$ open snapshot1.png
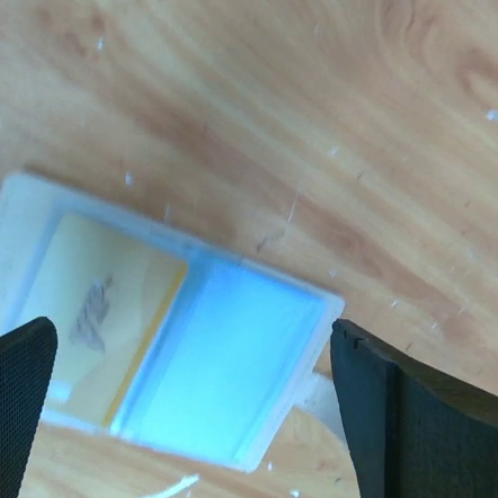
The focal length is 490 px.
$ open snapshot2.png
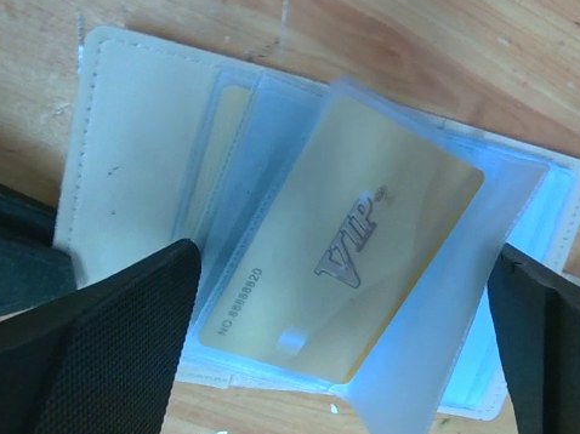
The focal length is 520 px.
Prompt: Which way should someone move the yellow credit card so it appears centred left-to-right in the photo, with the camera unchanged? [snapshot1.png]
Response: right

